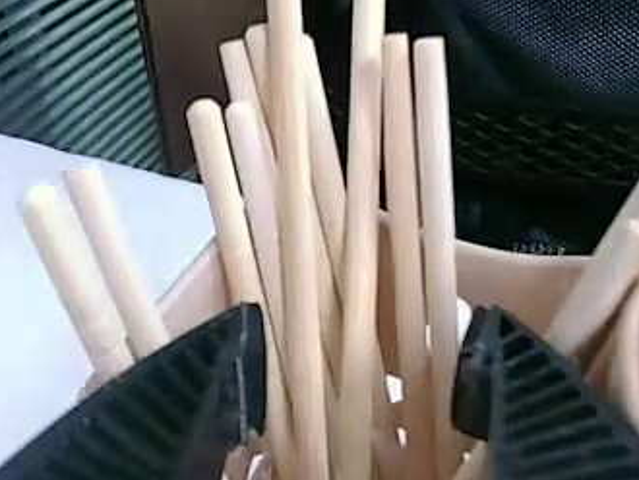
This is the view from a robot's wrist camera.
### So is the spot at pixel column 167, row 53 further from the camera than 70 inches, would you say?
no

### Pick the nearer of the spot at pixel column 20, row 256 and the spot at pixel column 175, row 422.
the spot at pixel column 175, row 422

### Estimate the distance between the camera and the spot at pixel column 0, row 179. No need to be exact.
17 inches

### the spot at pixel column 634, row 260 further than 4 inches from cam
yes

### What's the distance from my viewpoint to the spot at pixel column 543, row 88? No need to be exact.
26 inches

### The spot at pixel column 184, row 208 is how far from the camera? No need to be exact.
17 inches

